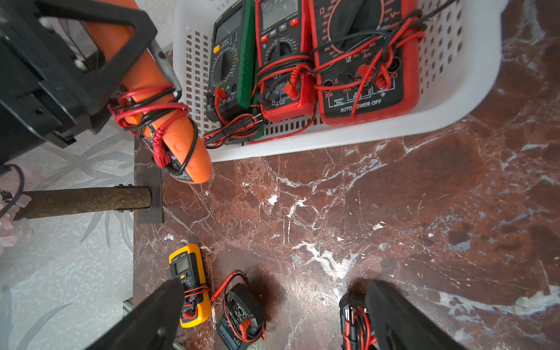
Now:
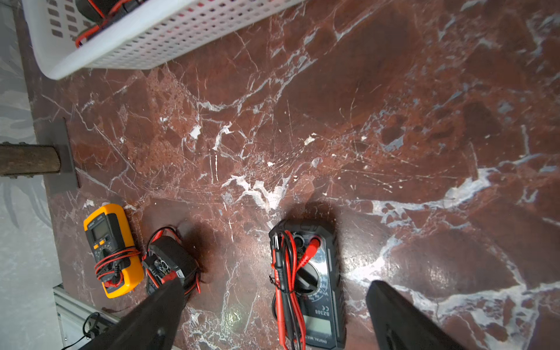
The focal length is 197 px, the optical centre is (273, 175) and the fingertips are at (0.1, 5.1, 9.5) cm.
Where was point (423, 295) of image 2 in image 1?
out of view
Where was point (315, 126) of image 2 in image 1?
[383, 216]
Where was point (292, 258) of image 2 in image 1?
[365, 334]
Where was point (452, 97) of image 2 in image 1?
[517, 217]
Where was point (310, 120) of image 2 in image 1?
[379, 210]
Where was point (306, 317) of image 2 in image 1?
out of view
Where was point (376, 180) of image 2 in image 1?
[444, 274]
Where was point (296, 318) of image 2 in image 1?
out of view
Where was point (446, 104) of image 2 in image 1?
[512, 222]
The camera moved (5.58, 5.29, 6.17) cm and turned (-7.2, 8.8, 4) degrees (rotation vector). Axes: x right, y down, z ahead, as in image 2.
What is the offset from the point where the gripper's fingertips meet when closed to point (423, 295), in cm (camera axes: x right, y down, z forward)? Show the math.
Same point in image 1: out of view, so can't triangulate
Estimated depth ≈ 17.7 cm
Right of the camera ≈ 13.6 cm
Down from the camera ≈ 10.1 cm
From the fingertips = (right, down, depth) - fingertips = (13.6, 10.1, 17.7) - (0.1, 5.1, 9.5) = (13.5, 5.0, 8.2) cm
Between the fingers? no
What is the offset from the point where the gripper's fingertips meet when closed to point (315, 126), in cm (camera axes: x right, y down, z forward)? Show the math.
Same point in image 1: (383, 216)
Lens distortion: small, but non-square pixels can throw off triangulation
Estimated depth ≈ 20.0 cm
Right of the camera ≈ 4.3 cm
Down from the camera ≈ -4.7 cm
From the fingertips = (right, down, depth) - fingertips = (4.3, -4.7, 20.0) - (0.1, 5.1, 9.5) = (4.2, -9.8, 10.5) cm
Between the fingers? no
